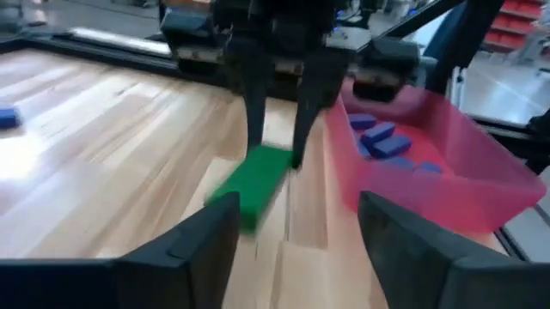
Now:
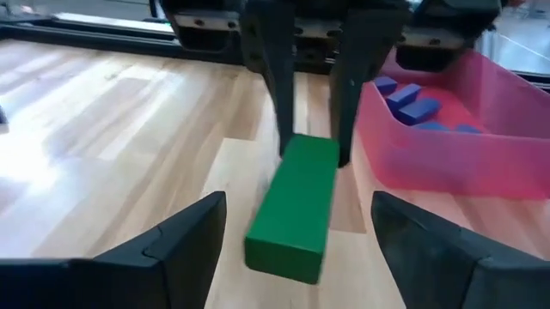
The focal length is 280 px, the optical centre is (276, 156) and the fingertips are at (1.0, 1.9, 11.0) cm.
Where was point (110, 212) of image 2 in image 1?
[105, 217]
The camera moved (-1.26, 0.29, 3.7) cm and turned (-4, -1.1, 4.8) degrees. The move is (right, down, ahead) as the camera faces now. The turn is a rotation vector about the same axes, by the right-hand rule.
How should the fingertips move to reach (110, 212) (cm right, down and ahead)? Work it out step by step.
In image 1: (105, 217)
Lens distortion: small
Without the rotation = (105, 217) rotated by (4, 1.1, -4.8) degrees = (119, 210)
Parallax in x = 119 - 110 = 9 px, too small to triangulate
Estimated depth ≈ 20.4 cm
Right of the camera ≈ -12.3 cm
Down from the camera ≈ 4.1 cm
Offset = (right, down, depth) - fingertips = (-12.3, 4.1, 20.4) - (1.0, 1.9, 11.0) = (-13.3, 2.2, 9.4) cm
Between the fingers? no
